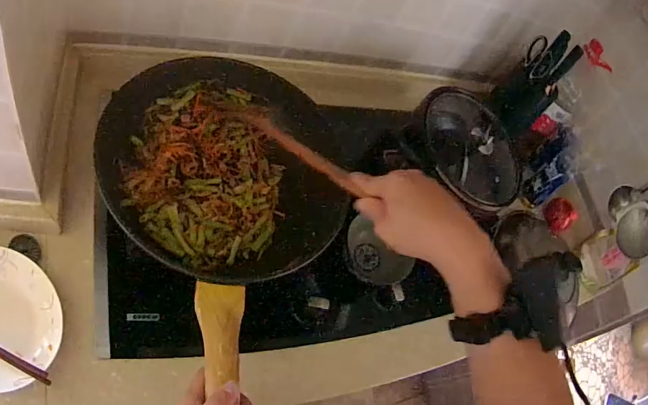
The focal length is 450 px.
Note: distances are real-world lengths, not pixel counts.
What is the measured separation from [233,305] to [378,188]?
0.19 metres

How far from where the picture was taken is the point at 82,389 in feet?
1.51

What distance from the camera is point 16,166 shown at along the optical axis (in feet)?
1.32

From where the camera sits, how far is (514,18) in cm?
83.6

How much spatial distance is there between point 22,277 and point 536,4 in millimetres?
1025

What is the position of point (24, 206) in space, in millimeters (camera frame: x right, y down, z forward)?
(-375, 21, 474)

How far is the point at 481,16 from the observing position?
0.83m

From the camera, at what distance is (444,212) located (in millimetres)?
352

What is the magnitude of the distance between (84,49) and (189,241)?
15.28 inches

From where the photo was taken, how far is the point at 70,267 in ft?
1.72

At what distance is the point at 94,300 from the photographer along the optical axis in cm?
51.9

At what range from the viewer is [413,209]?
14.05 inches

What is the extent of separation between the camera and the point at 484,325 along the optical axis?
1.046 feet

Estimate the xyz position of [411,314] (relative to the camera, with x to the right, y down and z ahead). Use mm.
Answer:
(147, 186, 706)

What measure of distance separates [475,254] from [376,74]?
625 mm

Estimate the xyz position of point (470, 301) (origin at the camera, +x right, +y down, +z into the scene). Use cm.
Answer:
(11.6, 8.1, 33.1)
